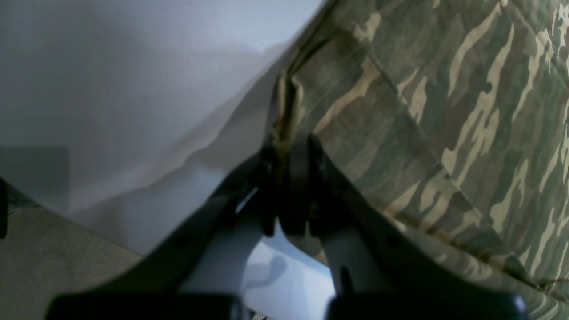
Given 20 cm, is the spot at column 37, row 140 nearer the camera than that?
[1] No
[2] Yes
[2] Yes
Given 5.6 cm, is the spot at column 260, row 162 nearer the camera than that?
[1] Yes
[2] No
[2] No
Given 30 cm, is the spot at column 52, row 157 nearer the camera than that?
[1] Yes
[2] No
[1] Yes
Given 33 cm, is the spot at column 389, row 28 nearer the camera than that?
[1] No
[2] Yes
[2] Yes
